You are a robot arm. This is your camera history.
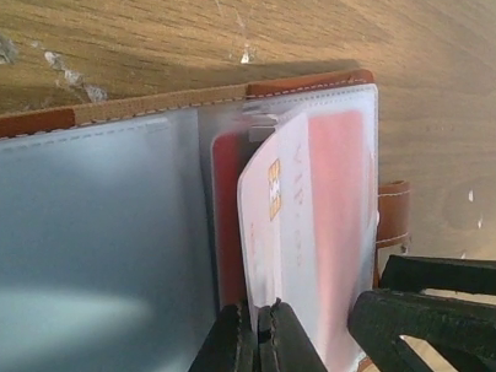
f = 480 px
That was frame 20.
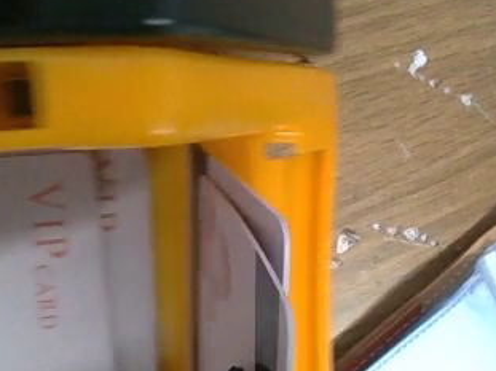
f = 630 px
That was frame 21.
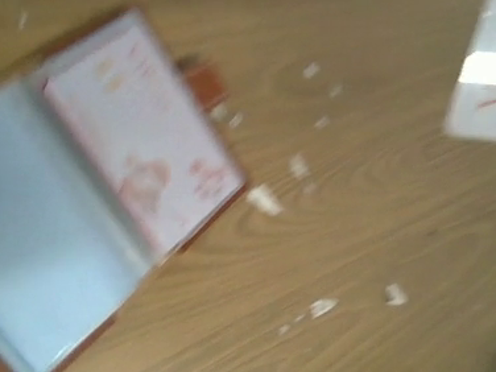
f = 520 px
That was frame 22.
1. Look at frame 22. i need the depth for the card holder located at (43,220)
About 19.0 cm from the camera.
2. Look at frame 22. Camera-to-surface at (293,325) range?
Maybe 27.7 cm.
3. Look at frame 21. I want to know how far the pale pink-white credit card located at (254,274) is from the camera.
Close to 9.1 cm.
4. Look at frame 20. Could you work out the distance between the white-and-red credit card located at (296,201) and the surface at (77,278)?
They're about 5.3 cm apart.
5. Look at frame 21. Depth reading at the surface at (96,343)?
Looks like 12.9 cm.
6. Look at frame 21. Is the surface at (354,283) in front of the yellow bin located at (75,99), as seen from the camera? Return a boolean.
false
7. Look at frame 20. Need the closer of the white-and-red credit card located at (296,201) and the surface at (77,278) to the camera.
the surface at (77,278)
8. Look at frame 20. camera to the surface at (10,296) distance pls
Close to 8.0 cm.
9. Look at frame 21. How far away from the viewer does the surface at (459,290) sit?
Somewhere near 16.4 cm.
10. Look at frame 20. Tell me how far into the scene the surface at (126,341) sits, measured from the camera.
Somewhere near 9.8 cm.
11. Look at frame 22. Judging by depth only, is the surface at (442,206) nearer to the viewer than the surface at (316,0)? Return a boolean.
false
